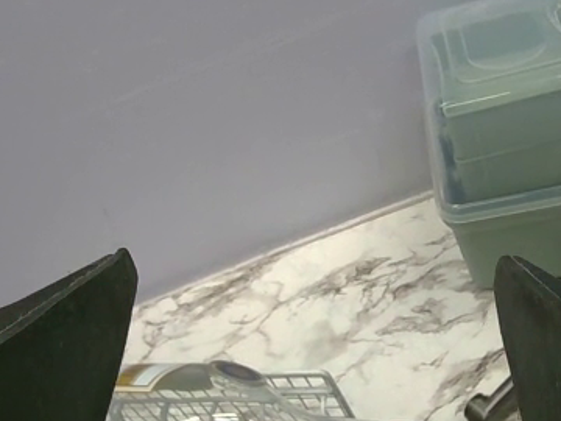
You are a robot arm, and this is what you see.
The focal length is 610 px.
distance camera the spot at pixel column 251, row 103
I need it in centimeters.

I'd say 64 centimeters.

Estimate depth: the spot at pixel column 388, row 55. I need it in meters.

0.62 meters or so.

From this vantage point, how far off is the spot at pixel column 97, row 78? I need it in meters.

0.61 meters.

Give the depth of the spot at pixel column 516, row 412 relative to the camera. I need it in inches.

I'd say 19 inches.

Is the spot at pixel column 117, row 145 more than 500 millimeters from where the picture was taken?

yes

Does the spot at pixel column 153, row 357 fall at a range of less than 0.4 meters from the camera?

no

